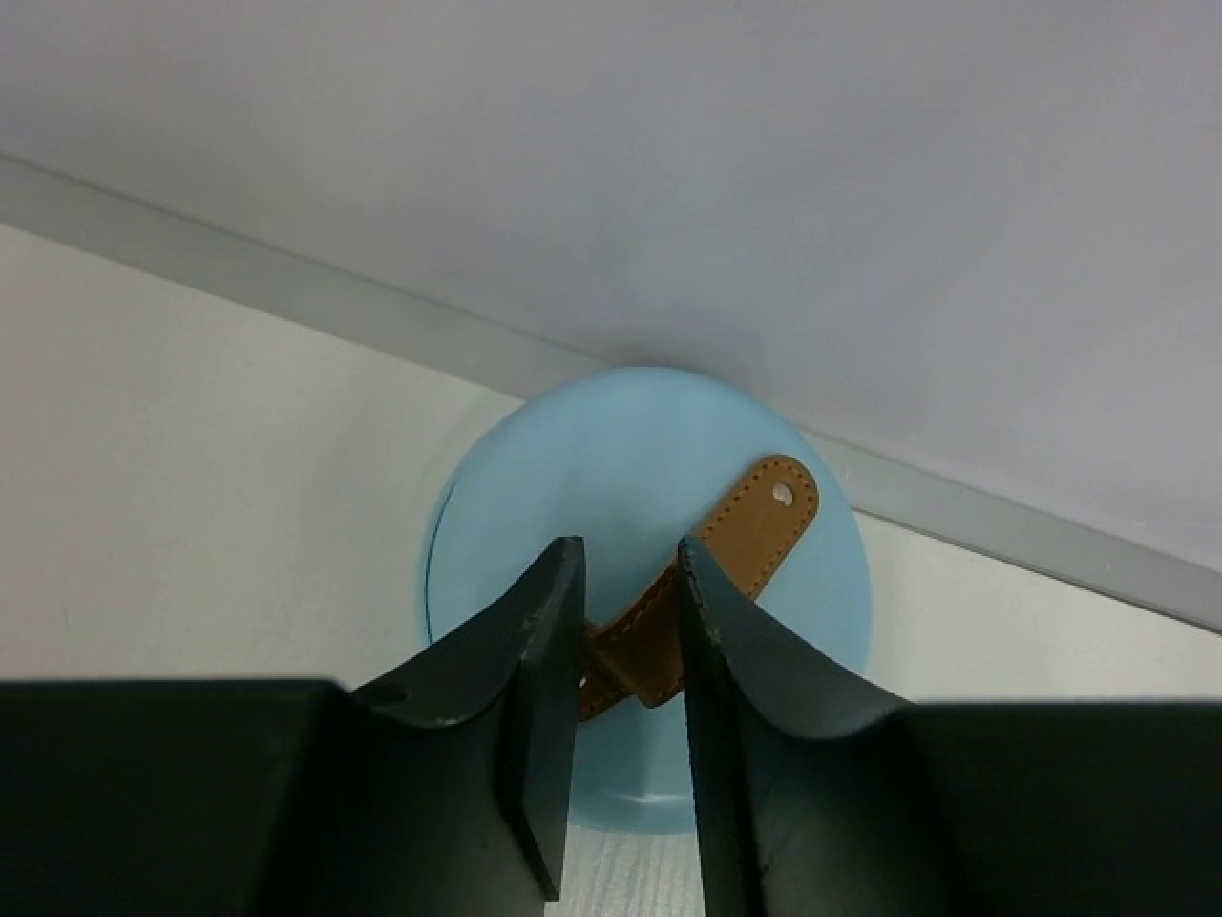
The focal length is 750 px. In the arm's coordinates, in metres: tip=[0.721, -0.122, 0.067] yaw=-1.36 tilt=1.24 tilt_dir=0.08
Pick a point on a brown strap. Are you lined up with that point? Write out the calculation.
Brown strap: at (634, 658)
Spot straight below the gripper: (615, 562)
Gap right in the picture ≈ 0.002 m
Gap up in the picture ≈ -0.019 m
Picture right, in the arm's axes = (cos(yaw), sin(yaw)) = (cos(-1.36), sin(-1.36)) = (0.209, -0.978)
Picture up, in the arm's axes = (-sin(yaw), cos(yaw)) = (0.978, 0.209)
Move = gap right · picture right + gap up · picture up = 0.002 · (0.209, -0.978) + (-0.019) · (0.978, 0.209) = (-0.018, -0.006) m
New position = tip + move = (0.721, -0.122) + (-0.018, -0.006) = (0.703, -0.128) m
Length of the move = √((-0.018)² + (-0.006)²) = 0.019 m
Lined up (within 0.02 m)? 0.019 < 0.02, so yes
